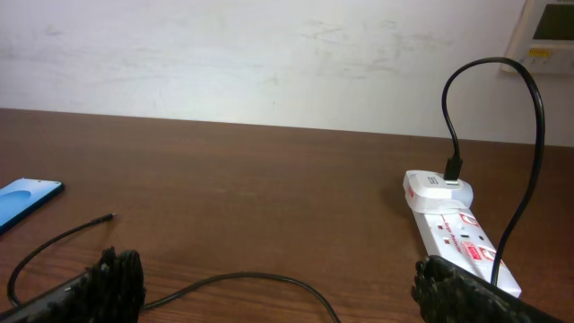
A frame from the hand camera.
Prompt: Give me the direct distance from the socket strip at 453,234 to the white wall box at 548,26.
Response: 42.2 centimetres

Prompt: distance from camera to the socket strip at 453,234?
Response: 31.7 centimetres

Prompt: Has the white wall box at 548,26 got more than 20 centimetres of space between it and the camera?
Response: yes

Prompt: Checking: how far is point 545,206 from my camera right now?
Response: 40.6 centimetres

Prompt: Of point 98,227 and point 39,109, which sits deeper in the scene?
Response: point 39,109

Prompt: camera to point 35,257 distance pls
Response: 30.7 centimetres

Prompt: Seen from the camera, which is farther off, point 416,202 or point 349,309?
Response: point 416,202

